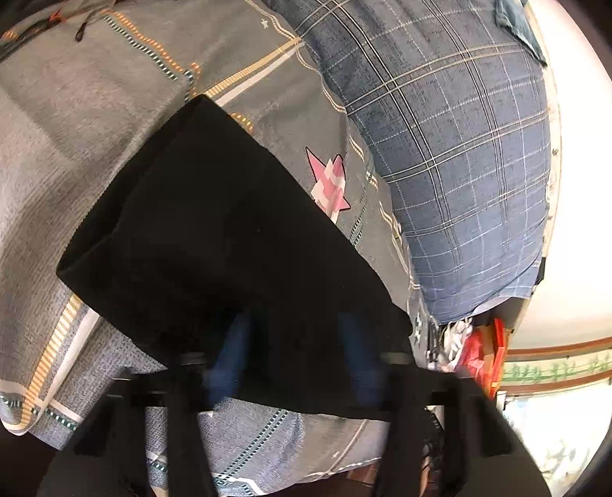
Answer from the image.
At which pixel can you see a blue plaid pillow, and how far away, in cm?
(455, 150), 34.1 centimetres
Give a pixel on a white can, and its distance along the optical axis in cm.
White can not found
Find the black pants. Give the pixel, then the depth in cm.
(212, 236), 9.4 centimetres
